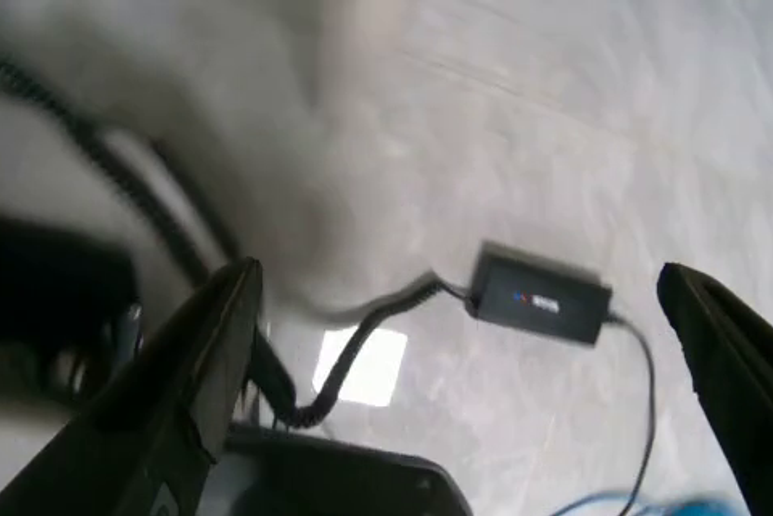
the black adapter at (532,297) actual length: 21.9 cm.
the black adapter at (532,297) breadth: 10.6 cm.
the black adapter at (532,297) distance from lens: 79.7 cm.
